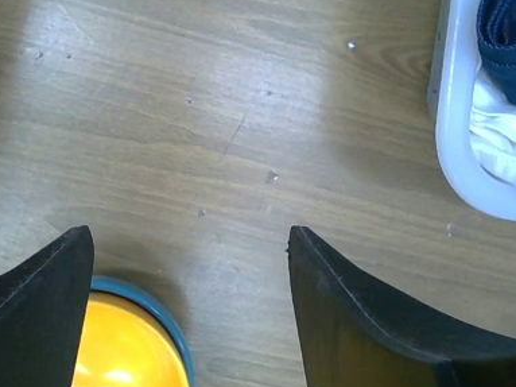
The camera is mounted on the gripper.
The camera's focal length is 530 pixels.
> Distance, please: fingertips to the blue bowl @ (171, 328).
About 155 mm
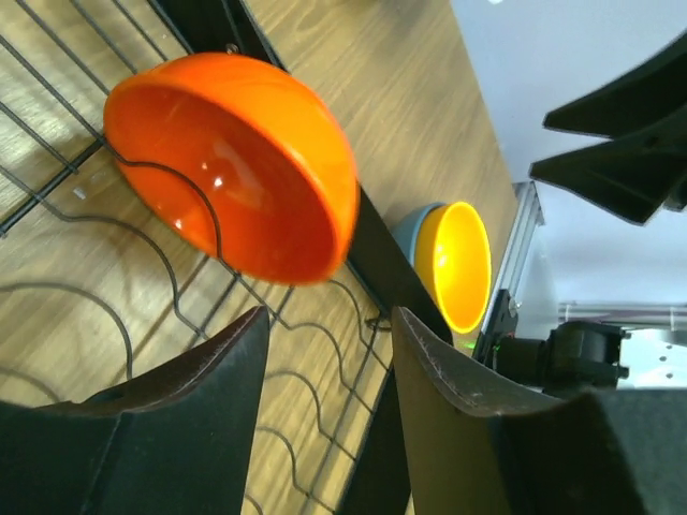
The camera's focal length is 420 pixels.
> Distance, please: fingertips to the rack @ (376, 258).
About 138 mm
